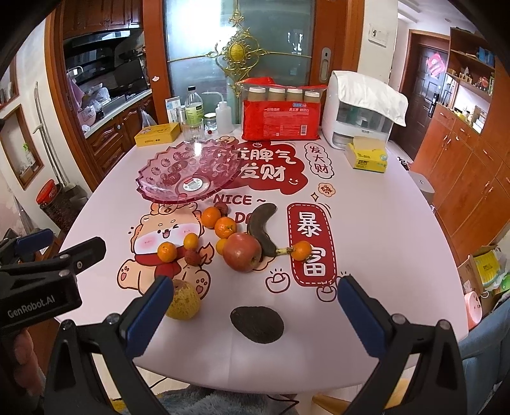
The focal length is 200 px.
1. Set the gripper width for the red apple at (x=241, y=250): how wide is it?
6.4 centimeters
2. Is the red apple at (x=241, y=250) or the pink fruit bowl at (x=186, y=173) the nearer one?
the red apple
